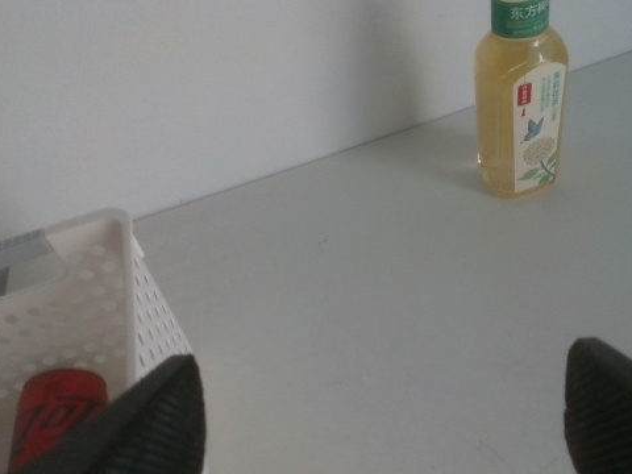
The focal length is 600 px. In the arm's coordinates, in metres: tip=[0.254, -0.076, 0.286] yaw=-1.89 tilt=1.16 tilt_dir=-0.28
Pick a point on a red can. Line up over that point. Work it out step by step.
Red can: pixel (63, 408)
Where the gripper would land: below the picture
Gap right in the picture ≈ -0.238 m
Gap up in the picture ≈ 0.143 m
Picture right, in the arm's axes = (cos(yaw), sin(yaw)) = (cos(-1.89), sin(-1.89)) = (-0.314, -0.949)
Picture up, in the arm's axes = (-sin(yaw), cos(yaw)) = (0.949, -0.314)
Move = gap right * picture right + gap up * picture up = -0.238 * (-0.314, -0.949) + 0.143 * (0.949, -0.314) = (0.210, 0.181) m
New position = tip + move = (0.254, -0.076) + (0.210, 0.181) = (0.464, 0.105) m
Distance to move = sqrt(0.210^2 + 0.181^2) = 0.277 m
Lined up before moving (within 0.02 m)? 0.277 >= 0.02, so no
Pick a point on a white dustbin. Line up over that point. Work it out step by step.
White dustbin: pixel (78, 282)
Where the gripper would land: below the picture
Gap right in the picture ≈ -0.224 m
Gap up in the picture ≈ 0.208 m
Picture right, in the arm's axes = (cos(yaw), sin(yaw)) = (cos(-1.89), sin(-1.89)) = (-0.314, -0.949)
Picture up, in the arm's axes = (-sin(yaw), cos(yaw)) = (0.949, -0.314)
Move = gap right * picture right + gap up * picture up = -0.224 * (-0.314, -0.949) + 0.208 * (0.949, -0.314) = (0.268, 0.147) m
New position = tip + move = (0.254, -0.076) + (0.268, 0.147) = (0.522, 0.071) m
Distance to move = sqrt(0.268^2 + 0.147^2) = 0.306 m
Lined up before moving (within 0.02 m)? 0.306 >= 0.02, so no
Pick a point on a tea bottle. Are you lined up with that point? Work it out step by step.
Tea bottle: pixel (522, 111)
Where the gripper would land: below the picture
Gap right in the picture ≈ 0.095 m
Gap up in the picture ≈ 0.321 m
Picture right, in the arm's axes = (cos(yaw), sin(yaw)) = (cos(-1.89), sin(-1.89)) = (-0.314, -0.949)
Picture up, in the arm's axes = (-sin(yaw), cos(yaw)) = (0.949, -0.314)
Move = gap right * picture right + gap up * picture up = 0.095 * (-0.314, -0.949) + 0.321 * (0.949, -0.314) = (0.275, -0.191) m
New position = tip + move = (0.254, -0.076) + (0.275, -0.191) = (0.529, -0.267) m
Distance to move = sqrt(0.275^2 + (-0.191)^2) = 0.335 m
Lined up (within 0.02 m)? 0.335 >= 0.02, so no
